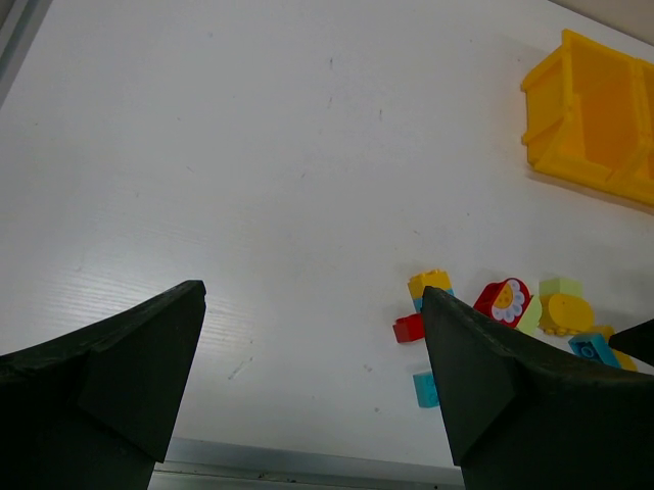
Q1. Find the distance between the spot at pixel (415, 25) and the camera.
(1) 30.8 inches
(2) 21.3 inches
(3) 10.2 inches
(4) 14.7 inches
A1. (2) 21.3 inches

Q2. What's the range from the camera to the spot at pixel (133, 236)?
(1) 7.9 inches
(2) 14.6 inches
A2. (2) 14.6 inches

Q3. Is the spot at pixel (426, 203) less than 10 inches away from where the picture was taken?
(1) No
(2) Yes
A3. (1) No

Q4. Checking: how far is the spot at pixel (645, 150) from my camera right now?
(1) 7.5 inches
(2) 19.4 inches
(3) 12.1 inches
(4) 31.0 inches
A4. (2) 19.4 inches

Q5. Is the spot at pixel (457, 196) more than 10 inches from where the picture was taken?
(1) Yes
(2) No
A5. (1) Yes

